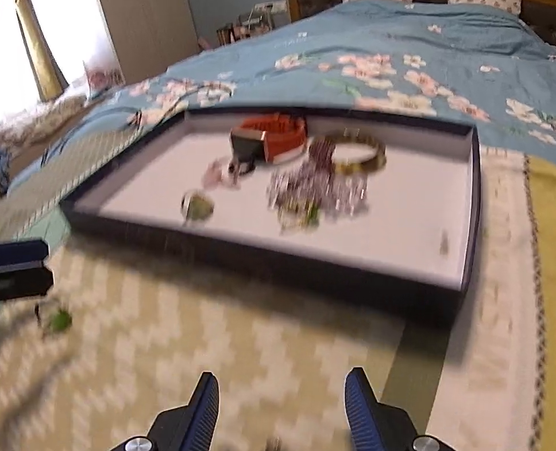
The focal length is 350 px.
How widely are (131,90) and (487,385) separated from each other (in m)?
1.236

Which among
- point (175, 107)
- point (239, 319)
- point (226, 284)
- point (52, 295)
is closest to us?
point (239, 319)

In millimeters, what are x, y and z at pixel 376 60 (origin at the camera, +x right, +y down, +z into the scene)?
(224, -396, 743)

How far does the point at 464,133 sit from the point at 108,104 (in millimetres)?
1072

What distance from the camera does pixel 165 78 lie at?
1132 millimetres

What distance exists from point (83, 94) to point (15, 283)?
8.216 ft

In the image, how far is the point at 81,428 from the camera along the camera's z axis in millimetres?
133

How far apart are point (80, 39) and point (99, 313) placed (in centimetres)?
281.5

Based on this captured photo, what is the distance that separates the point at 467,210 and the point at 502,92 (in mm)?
731

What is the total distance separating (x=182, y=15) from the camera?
8.172 feet

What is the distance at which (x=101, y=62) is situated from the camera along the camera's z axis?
2.214 meters

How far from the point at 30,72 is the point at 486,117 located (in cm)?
270.8

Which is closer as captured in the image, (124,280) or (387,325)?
(387,325)

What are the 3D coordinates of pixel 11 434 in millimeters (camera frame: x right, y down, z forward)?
(-154, 108, 130)

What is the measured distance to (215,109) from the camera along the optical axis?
36.4 cm

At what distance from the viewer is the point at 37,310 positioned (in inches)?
8.00

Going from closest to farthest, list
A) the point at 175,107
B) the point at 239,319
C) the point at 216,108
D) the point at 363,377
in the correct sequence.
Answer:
the point at 363,377
the point at 239,319
the point at 216,108
the point at 175,107

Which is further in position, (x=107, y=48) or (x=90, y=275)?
(x=107, y=48)

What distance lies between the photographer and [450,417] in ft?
0.376

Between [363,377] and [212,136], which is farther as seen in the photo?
[212,136]

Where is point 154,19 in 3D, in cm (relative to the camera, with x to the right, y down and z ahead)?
(-92.7, -164.1, 227.9)

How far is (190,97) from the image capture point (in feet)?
3.036

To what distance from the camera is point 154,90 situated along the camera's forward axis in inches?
40.81
